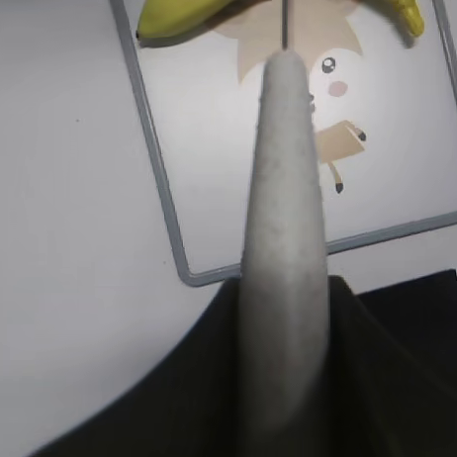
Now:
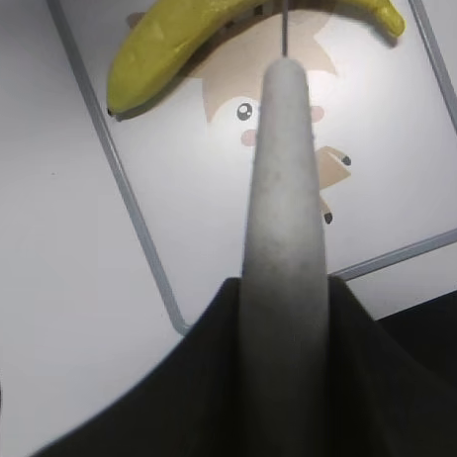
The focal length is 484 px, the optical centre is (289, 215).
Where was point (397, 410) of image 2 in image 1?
on the gripper
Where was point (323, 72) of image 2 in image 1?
[350, 52]
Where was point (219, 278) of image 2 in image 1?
[227, 233]
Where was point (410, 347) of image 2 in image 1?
[397, 317]
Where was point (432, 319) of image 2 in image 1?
[421, 293]
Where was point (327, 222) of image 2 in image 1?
[338, 191]
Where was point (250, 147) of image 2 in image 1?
hidden
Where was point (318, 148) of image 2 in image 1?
[337, 122]
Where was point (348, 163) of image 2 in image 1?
[363, 139]
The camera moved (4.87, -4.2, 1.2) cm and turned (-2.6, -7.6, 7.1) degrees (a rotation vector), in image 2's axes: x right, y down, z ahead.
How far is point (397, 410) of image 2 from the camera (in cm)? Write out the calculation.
Match in image 1: it moves with the camera, so can't triangulate
Depth by eye ~ 6.8 cm
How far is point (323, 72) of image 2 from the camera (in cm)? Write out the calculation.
Match in image 1: (350, 52)
Lens distortion: small
Corrected for the turn = (350, 52) rotated by (2.6, 7.6, -7.1) degrees = (395, 12)
Parallax in x = 395 - 323 = 72 px
Pixels from centre = 395 - 289 = 106 px
Depth = (focal length * move right - pixels from centre * move ahead) / parallax = (484 * 4.87 - 106 * 1.2) / 72 = (2357.08 - 127.2) / 72 = 2229.88 / 72 = 31.0 cm
